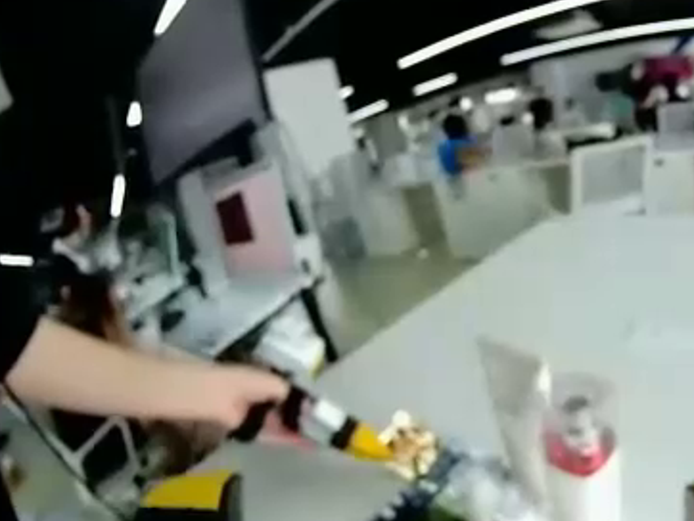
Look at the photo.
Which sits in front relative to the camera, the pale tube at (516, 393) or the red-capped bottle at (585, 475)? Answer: red-capped bottle
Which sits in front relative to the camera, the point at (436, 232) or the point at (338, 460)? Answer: point at (338, 460)
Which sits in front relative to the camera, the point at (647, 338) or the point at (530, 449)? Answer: point at (530, 449)
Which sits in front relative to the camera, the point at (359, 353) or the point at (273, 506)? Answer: point at (273, 506)
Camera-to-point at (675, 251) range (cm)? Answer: 60.9
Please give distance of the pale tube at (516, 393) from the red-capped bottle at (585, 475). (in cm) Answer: 6.9
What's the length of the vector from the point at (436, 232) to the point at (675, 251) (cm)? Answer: 320.0
